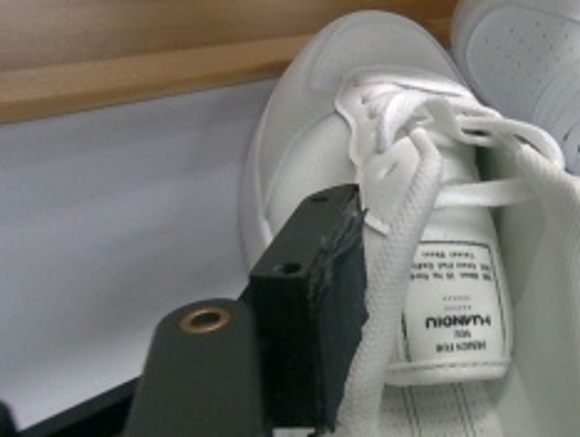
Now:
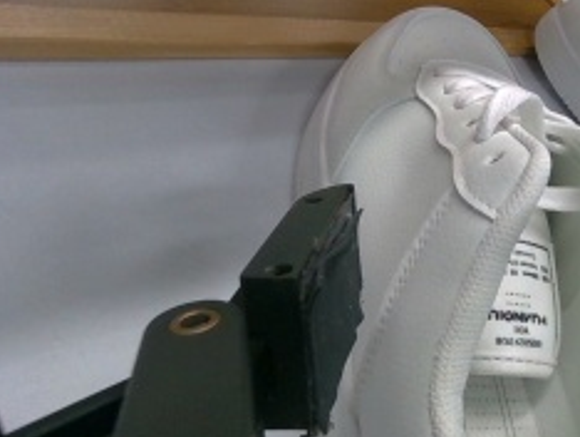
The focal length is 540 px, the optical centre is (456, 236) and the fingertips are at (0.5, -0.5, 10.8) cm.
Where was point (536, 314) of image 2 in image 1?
[478, 314]
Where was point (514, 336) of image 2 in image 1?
[455, 341]
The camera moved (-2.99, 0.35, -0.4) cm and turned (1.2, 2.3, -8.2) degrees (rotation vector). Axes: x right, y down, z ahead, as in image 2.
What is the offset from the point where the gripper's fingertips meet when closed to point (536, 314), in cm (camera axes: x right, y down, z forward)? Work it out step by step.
Match in image 1: (478, 314)
Lens distortion: small
Corrected for the turn = (478, 314) rotated by (-1.2, -2.3, 8.2) degrees = (444, 326)
Disparity in x = 444 - 536 = -92 px
Pixels from centre = 444 - 456 = -12 px
Depth = (focal length × move right - pixels from centre × move ahead) / disparity = (540 × (-2.99) - (-12) × (-0.4)) / (-92) = (-1614.6 - 4.8) / (-92) = -1619.4 / (-92) = 17.6 cm
Right of the camera = (x - centre x) × depth / focal length = (536 - 456) × 17.6 / 540 = 2.6 cm
Down from the camera = (y - centre y) × depth / focal length = (314 - 236) × 17.6 / 540 = 2.5 cm
From the fingertips = (right, down, depth) - fingertips = (2.6, 2.5, 17.6) - (0.5, -0.5, 10.8) = (2.1, 3.0, 6.8) cm
Would closing now pinch that exact spot? no
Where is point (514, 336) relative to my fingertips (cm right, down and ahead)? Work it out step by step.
Match in image 1: (455, 341)
Lens distortion: small
Corrected for the turn = (455, 341) rotated by (-1.2, -2.3, 8.2) degrees = (417, 350)
Disparity in x = 417 - 514 = -97 px
Pixels from centre = 417 - 456 = -39 px
Depth = (focal length × move right - pixels from centre × move ahead) / disparity = (540 × (-2.99) - (-39) × (-0.4)) / (-97) = (-1614.6 - 15.6) / (-97) = -1630.2 / (-97) = 16.8 cm
Right of the camera = (x - centre x) × depth / focal length = (514 - 456) × 16.8 / 540 = 1.8 cm
Down from the camera = (y - centre y) × depth / focal length = (336 - 236) × 16.8 / 540 = 3.1 cm
From the fingertips = (right, down, depth) - fingertips = (1.8, 3.1, 16.8) - (0.5, -0.5, 10.8) = (1.3, 3.6, 6.0) cm
Would closing now pinch that exact spot? no
